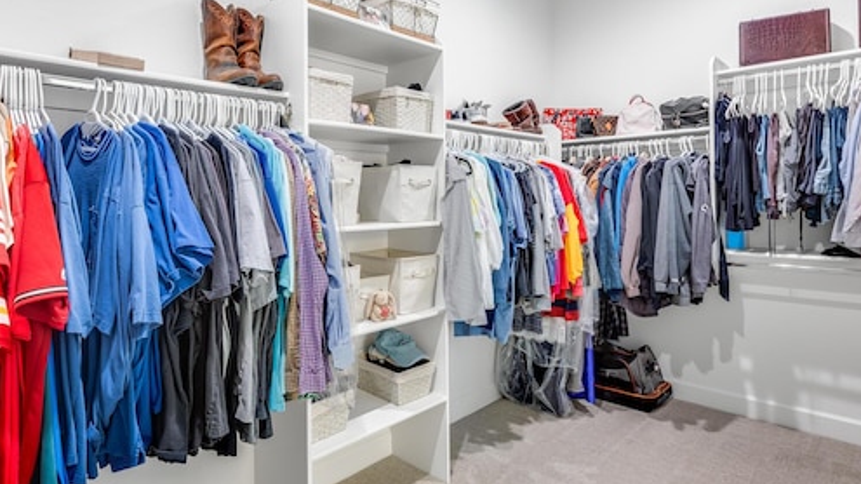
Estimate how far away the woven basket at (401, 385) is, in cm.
235.9
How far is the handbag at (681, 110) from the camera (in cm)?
306.4
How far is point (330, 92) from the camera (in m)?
2.033
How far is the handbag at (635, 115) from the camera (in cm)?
328.9
